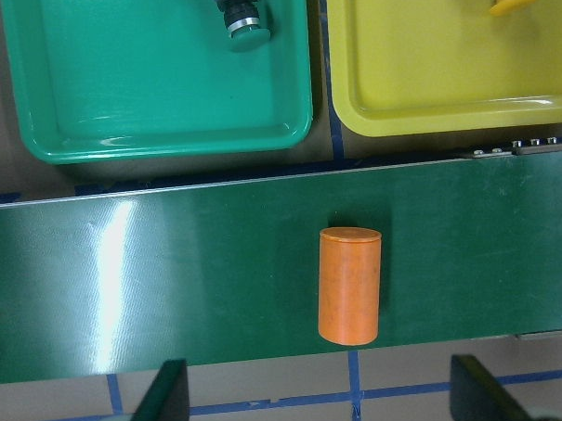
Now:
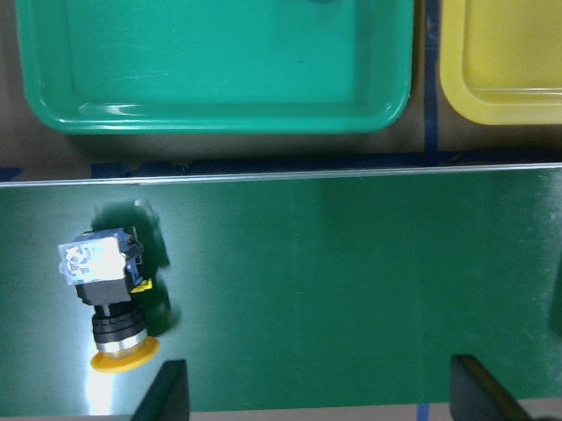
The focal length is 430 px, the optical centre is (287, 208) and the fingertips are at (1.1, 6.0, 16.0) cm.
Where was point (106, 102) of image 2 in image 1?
[83, 137]
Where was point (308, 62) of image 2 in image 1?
[237, 97]
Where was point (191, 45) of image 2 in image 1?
[146, 91]
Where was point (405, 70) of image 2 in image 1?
[307, 98]
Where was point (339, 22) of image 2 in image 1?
[258, 66]
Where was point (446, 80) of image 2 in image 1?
[337, 104]
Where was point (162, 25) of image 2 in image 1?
[122, 77]
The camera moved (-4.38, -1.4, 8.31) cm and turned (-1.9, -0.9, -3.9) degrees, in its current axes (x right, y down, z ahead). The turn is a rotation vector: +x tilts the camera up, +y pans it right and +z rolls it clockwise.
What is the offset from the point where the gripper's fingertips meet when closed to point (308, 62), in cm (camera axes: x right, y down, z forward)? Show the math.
Match in image 1: (237, 97)
Lens distortion: small
Without the rotation = (237, 97) rotated by (1.9, 0.9, 3.9) degrees = (252, 79)
Disparity in x = 252 − 308 = -56 px
Pixels from centre = 252 − 287 = -35 px
Depth = (focal length × move right − pixels from centre × move ahead) ÷ disparity = (430 × (-4.38) − (-35) × 8.31) ÷ (-56) = (-1883.4 − (-290.85)) ÷ (-56) = -1592.55 ÷ (-56) = 28.4 cm
Right of the camera = (x − centre x) × depth ÷ focal length = (308 − 287) × 28.4 ÷ 430 = 1.4 cm
Down from the camera = (y − centre y) × depth ÷ focal length = (62 − 208) × 28.4 ÷ 430 = -9.6 cm
From the fingertips = (right, down, depth) − fingertips = (1.4, -9.6, 28.4) − (1.1, 6.0, 16.0) = (0.3, -15.6, 12.4) cm
Between the fingers? no
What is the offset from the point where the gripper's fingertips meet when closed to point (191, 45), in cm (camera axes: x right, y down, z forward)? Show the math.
Match in image 1: (146, 91)
Lens distortion: small
Without the rotation = (146, 91) rotated by (1.9, 0.9, 3.9) degrees = (161, 67)
Disparity in x = 161 − 191 = -30 px
Pixels from centre = 161 − 287 = -126 px
Depth = (focal length × move right − pixels from centre × move ahead) ÷ disparity = (430 × (-4.38) − (-126) × 8.31) ÷ (-30) = (-1883.4 − (-1047.06)) ÷ (-30) = -836.34 ÷ (-30) = 27.9 cm
Right of the camera = (x − centre x) × depth ÷ focal length = (191 − 287) × 27.9 ÷ 430 = -6.2 cm
Down from the camera = (y − centre y) × depth ÷ focal length = (45 − 208) × 27.9 ÷ 430 = -10.6 cm
From the fingertips = (right, down, depth) − fingertips = (-6.2, -10.6, 27.9) − (1.1, 6.0, 16.0) = (-7.3, -16.6, 11.9) cm
Between the fingers? no
